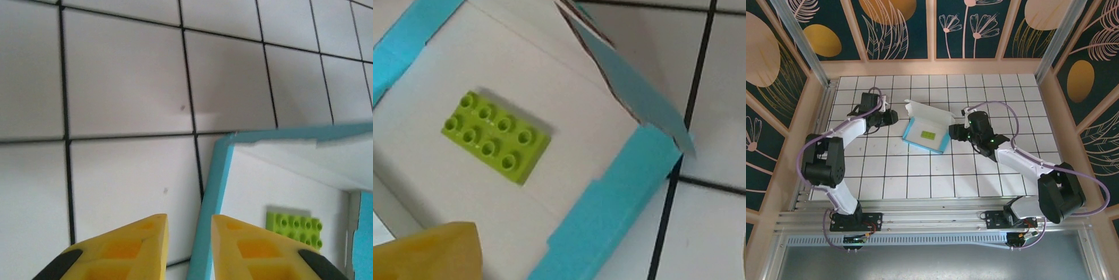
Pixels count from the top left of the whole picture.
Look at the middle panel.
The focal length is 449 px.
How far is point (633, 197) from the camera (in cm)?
20.7
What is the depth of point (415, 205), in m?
0.270
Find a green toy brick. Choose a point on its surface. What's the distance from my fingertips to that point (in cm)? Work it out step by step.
Where the fingertips would meet: pixel (610, 243), depth ~ 9.3 cm
Green toy brick: pixel (496, 133), depth ~ 26.2 cm
Ahead = object depth - fingertip depth = 26.2 - 9.3 = 16.9 cm
Right of the fingertips ~ -6.3 cm
Down from the fingertips ~ -0.2 cm
Straight-line distance = sqrt(ahead**2 + right**2 + down**2) = sqrt(16.9**2 + (-6.3)**2 + (-0.2)**2) = 18.0 cm
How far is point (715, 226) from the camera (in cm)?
21.6
